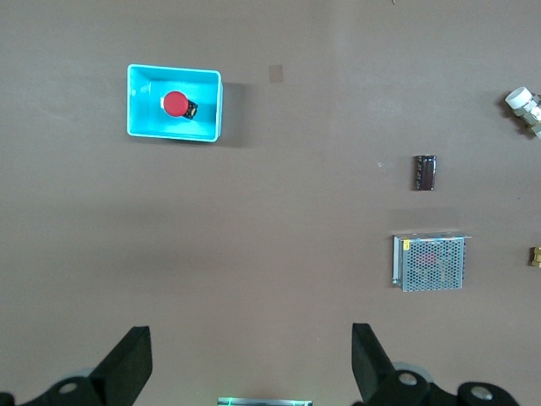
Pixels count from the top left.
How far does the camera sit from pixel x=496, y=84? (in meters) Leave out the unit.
0.587
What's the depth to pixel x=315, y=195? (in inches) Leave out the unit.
24.7
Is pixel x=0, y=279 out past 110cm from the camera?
no
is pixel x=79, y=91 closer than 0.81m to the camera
yes
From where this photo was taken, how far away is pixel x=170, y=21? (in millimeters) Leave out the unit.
581
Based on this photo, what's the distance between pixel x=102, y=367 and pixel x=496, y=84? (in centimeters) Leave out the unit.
70.5
